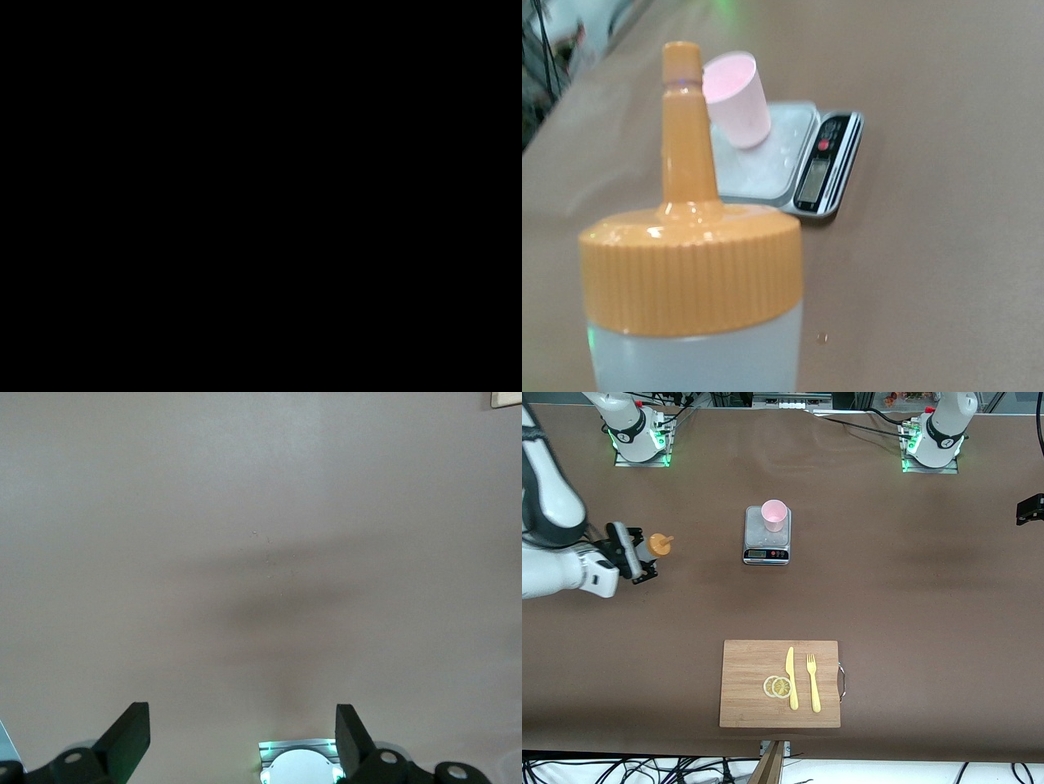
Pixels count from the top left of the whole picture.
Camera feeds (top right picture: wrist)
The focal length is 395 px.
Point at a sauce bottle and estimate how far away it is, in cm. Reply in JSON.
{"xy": [691, 333], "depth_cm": 7.7}
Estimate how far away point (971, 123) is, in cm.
42.3
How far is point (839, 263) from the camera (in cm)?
40.3
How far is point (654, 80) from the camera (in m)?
0.702
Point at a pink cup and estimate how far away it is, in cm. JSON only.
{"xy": [738, 98], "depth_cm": 40.9}
